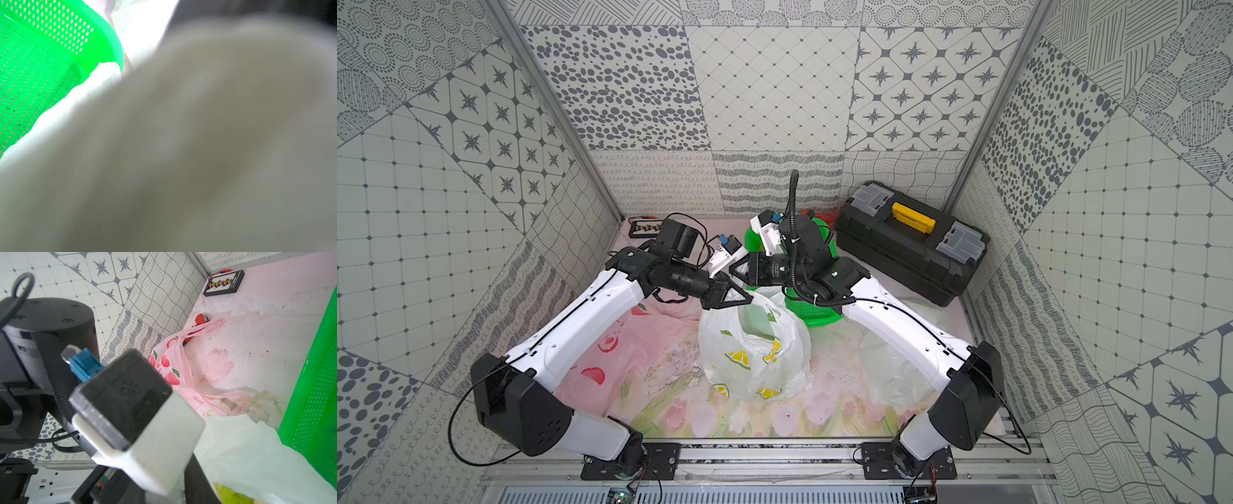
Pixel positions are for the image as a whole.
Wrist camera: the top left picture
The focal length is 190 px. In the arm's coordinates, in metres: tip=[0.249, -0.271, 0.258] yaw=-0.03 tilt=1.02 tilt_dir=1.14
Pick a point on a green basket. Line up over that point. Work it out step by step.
Green basket: pixel (21, 12)
Spot straight below the gripper: (55, 205)
Error right in the picture ≈ -0.104 m
Error up in the picture ≈ 0.267 m
Picture right, in the arm's axes = (cos(yaw), sin(yaw)) = (cos(-0.03), sin(-0.03)) = (1.000, -0.030)
Picture up, in the arm's axes = (-sin(yaw), cos(yaw)) = (0.030, 1.000)
Move = error right · picture right + error up · picture up = -0.104 · (1.000, -0.030) + 0.267 · (0.030, 1.000) = (-0.096, 0.270) m
Target = tip + move = (0.249, -0.271) + (-0.096, 0.270) = (0.153, -0.001) m
Distance to move = √((-0.096)² + 0.270²) = 0.287 m
Lined up before the move (within 0.02 m)? 0.287 ≥ 0.02, so no
